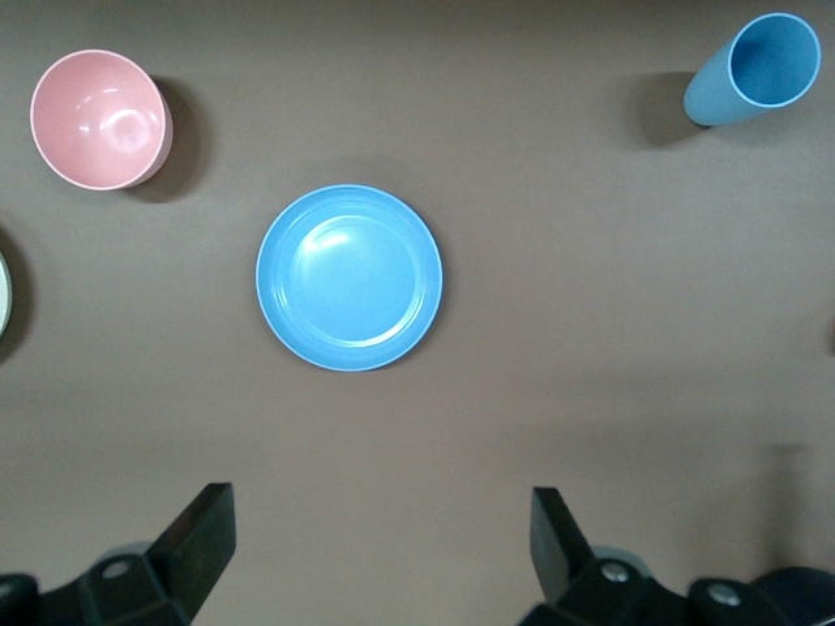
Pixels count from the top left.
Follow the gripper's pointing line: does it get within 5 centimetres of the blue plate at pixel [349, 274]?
nope

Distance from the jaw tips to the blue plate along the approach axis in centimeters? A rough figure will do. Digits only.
40

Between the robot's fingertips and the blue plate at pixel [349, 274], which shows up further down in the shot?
the robot's fingertips

